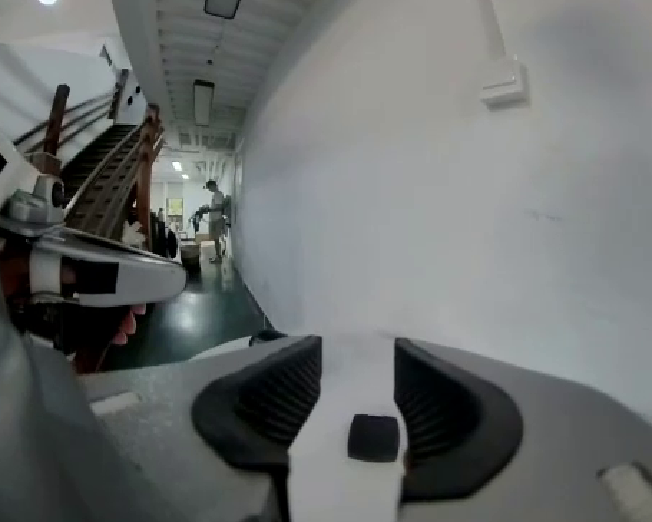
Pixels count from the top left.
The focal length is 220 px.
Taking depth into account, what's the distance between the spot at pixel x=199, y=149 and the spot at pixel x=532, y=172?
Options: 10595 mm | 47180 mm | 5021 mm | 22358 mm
5021 mm
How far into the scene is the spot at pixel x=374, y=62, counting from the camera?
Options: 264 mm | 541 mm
541 mm
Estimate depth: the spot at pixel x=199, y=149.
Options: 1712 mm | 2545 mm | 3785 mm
3785 mm
